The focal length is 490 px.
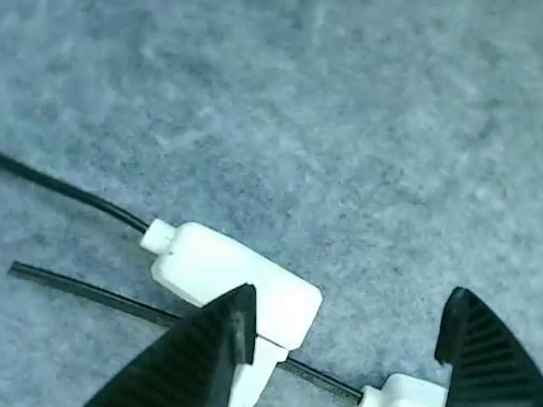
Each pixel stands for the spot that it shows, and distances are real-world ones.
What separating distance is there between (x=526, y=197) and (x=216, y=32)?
116mm

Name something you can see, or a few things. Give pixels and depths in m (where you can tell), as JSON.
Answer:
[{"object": "black cord", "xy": [45, 179]}, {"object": "grey carpet", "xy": [374, 111], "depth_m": 0.153}]

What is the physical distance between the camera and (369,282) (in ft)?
0.59

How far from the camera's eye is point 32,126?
0.15m

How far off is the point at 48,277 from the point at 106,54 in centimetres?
7.7

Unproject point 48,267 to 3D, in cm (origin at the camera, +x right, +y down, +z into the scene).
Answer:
(-7.5, 2.2, 17.2)

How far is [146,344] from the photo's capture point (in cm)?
18.4

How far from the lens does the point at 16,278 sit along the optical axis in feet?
0.56

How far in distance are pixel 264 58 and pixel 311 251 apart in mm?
67

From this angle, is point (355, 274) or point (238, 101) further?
point (355, 274)

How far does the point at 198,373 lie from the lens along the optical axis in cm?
9.6

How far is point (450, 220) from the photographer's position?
0.559ft

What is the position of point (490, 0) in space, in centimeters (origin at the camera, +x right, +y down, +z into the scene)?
(6.4, -5.9, 14.2)

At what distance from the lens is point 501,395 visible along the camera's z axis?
87 mm

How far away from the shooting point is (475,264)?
17.7 cm

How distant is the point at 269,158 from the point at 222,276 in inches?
1.58

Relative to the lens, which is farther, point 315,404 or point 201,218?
point 315,404

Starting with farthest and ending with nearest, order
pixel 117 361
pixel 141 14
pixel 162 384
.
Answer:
pixel 117 361 > pixel 141 14 > pixel 162 384
